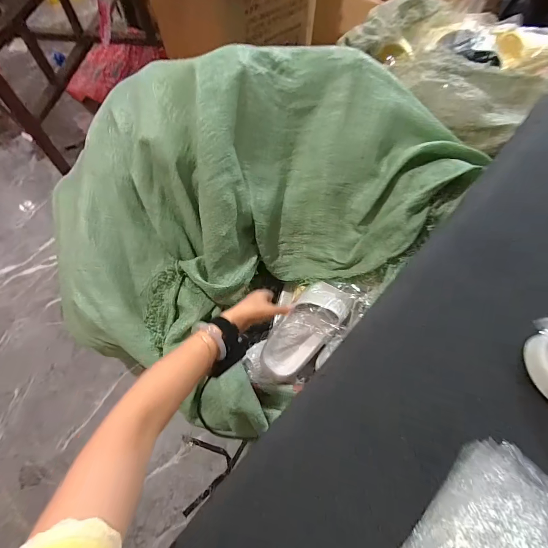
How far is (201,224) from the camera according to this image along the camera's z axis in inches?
22.84

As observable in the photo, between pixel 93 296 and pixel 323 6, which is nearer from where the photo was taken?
pixel 93 296

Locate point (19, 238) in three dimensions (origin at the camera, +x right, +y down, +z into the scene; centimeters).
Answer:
(-116.1, -16.3, 138.3)

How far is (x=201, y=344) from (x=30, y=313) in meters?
1.17

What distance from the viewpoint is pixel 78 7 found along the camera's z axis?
1479 millimetres

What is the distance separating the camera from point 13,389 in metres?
1.07

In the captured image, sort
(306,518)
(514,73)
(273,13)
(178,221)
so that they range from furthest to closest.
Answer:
(273,13) > (514,73) > (178,221) > (306,518)

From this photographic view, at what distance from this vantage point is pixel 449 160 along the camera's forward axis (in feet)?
2.05

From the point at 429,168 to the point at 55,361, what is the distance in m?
1.35

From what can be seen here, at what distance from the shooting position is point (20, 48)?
5.645 ft

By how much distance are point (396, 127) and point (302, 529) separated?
2.289 ft

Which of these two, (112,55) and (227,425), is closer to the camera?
(227,425)

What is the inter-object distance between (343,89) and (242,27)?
50.3 cm

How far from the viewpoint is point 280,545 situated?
0.28 metres

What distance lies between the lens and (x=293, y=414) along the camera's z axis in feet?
1.06

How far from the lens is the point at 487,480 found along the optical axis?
0.921 ft

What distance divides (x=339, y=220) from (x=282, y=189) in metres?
0.15

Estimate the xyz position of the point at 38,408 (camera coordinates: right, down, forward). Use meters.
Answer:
(-0.823, 0.472, 1.057)

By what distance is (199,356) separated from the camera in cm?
40.4

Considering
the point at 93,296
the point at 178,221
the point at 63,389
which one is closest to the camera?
the point at 93,296

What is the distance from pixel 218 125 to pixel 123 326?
41.8 centimetres

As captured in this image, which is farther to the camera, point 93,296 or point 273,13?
point 273,13

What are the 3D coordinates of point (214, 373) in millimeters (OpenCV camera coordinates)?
(-92, 153, 465)
